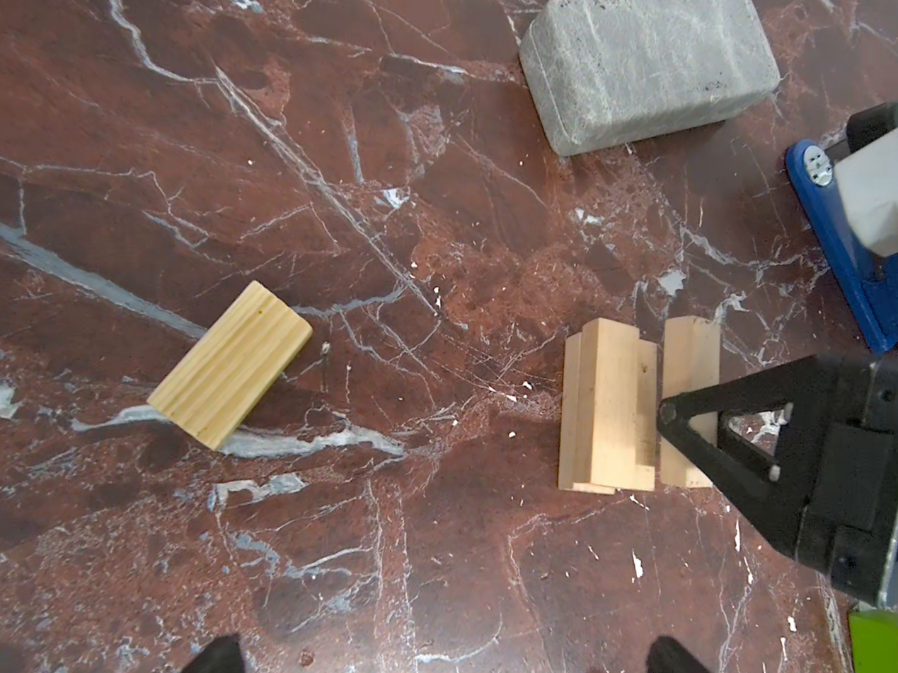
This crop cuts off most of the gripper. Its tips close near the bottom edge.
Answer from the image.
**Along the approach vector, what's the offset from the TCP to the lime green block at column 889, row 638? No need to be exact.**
5 inches

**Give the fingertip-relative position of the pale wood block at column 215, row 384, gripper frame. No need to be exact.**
left by 4 inches, up by 0 inches and forward by 4 inches

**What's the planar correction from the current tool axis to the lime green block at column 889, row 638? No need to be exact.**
right by 10 inches and down by 6 inches

